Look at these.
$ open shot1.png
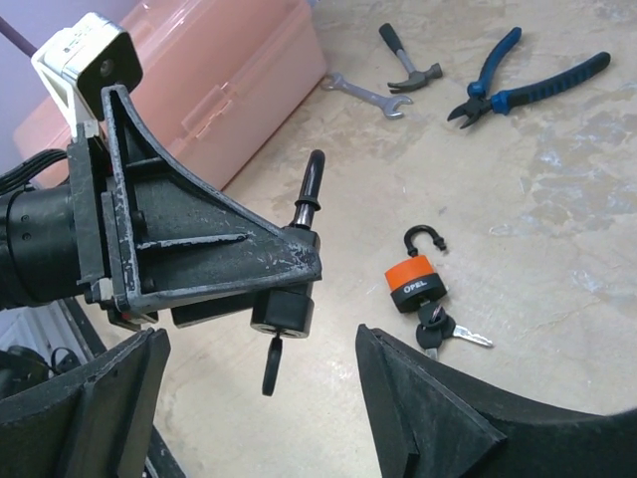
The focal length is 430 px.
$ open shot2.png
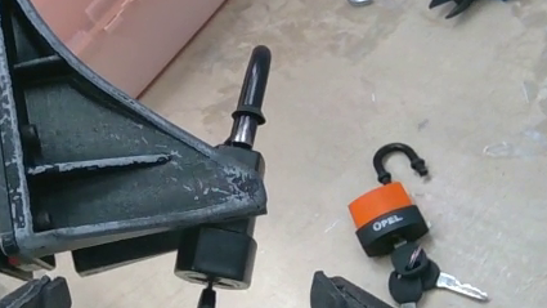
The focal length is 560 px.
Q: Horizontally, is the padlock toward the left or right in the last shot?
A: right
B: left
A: A: right
